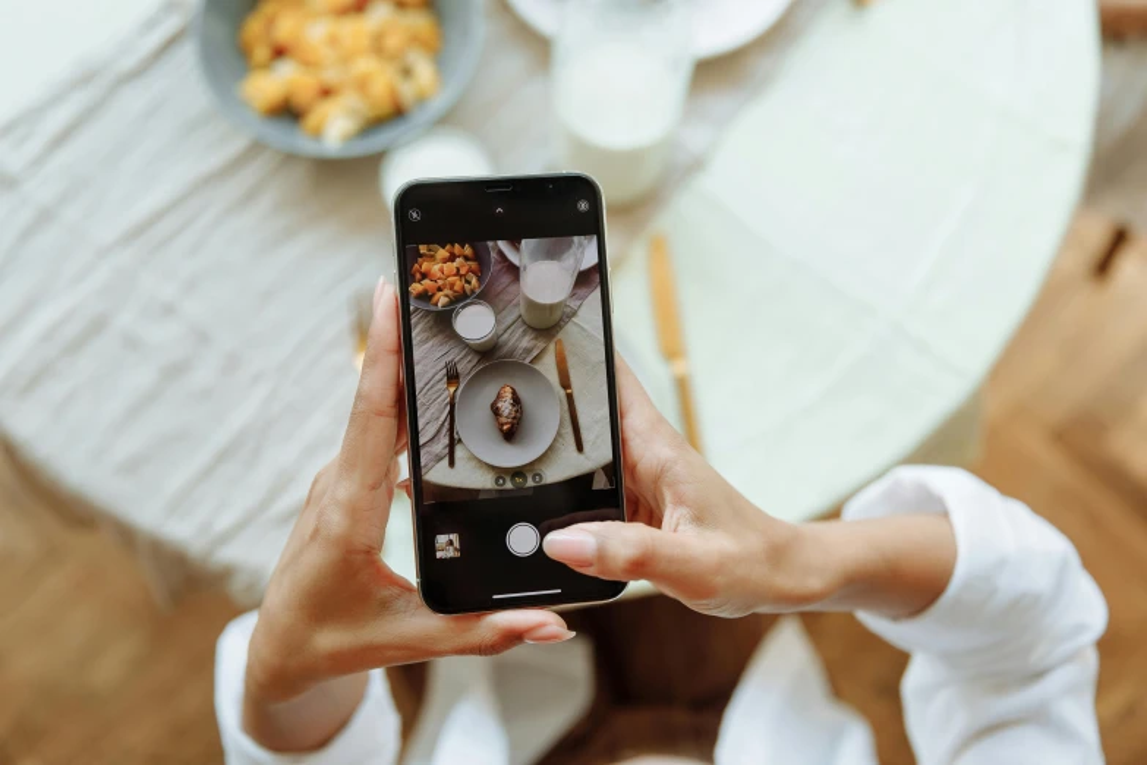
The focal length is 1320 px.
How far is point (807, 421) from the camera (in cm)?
54.1
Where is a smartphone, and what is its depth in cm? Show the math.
Location: (504, 384)
Edge pixels: (504, 178), (509, 604)
Size in the image = sqrt((509 - 504)**2 + (604 - 178)**2) = 426 px
Real size ~ 14.3 cm
Distance from the camera = focal length * real size / size in the image = 1320 * 14.3 / 426 = 44.3 cm
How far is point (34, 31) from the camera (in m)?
0.585
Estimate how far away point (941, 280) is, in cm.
55.9
